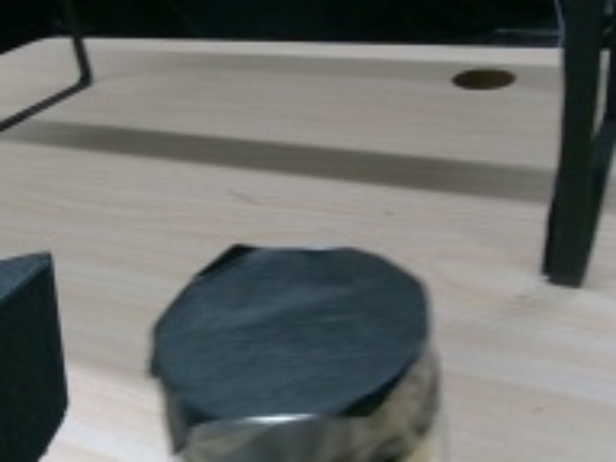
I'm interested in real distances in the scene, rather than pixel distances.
**Please compute the straight-line distance between the point at [325, 20] and the point at [239, 341]. A rough figure will do.**
75 inches

**Is the point at [239, 341] at a shallower depth than the point at [502, 360]? True or false?**
true

**Please determine whether the point at [367, 232] is closer to the camera than the point at [325, 20]. True or false?**
true

**Say which is nearer to the lens: the point at [194, 306] or the point at [245, 49].**
the point at [194, 306]

